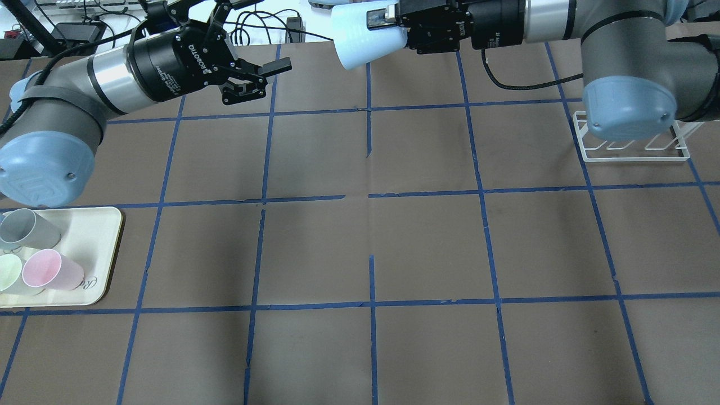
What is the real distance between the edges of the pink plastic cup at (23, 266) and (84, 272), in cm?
10.2
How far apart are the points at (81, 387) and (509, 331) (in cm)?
82.4
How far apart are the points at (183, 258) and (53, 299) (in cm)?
27.5
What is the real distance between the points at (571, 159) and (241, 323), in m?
0.801
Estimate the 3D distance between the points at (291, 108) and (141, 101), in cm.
53.8
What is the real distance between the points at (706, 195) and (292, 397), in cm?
95.0
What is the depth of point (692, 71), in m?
0.363
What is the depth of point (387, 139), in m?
0.942
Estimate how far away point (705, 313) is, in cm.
74.6
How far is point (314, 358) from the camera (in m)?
0.747
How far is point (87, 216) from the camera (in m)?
0.901
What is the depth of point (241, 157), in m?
0.948
